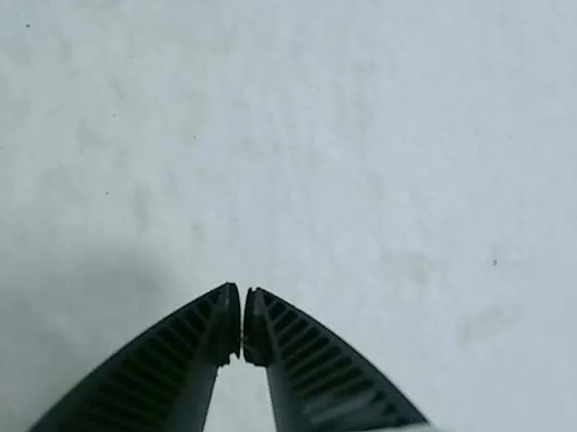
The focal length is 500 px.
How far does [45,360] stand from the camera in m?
0.15

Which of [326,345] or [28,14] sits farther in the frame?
[28,14]

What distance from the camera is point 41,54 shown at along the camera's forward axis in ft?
0.55

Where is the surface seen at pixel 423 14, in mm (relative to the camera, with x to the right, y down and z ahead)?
(63, -94, 239)

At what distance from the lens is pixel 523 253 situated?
24.5 centimetres

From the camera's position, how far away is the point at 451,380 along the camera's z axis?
220 millimetres

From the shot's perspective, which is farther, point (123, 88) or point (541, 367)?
point (541, 367)

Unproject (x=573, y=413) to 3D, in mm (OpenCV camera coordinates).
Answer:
(137, 95, 244)

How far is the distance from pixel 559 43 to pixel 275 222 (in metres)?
0.19

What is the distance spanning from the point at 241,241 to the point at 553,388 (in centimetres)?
17.0

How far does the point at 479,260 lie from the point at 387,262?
0.05 m

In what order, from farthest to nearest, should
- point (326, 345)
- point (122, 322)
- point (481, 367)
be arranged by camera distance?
point (481, 367), point (122, 322), point (326, 345)

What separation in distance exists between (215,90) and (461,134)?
120 mm

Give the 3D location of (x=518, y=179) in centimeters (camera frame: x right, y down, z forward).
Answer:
(11.2, -1.8, 25.0)

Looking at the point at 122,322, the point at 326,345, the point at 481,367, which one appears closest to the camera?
the point at 326,345

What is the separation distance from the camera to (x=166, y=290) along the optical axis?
173 millimetres

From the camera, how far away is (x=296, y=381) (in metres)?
0.10

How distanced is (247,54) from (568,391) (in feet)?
0.71

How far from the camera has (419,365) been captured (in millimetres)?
215

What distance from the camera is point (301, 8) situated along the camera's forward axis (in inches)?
8.35

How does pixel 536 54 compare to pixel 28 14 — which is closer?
pixel 28 14

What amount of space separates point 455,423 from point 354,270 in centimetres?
8.4

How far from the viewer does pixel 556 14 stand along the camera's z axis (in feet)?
0.91
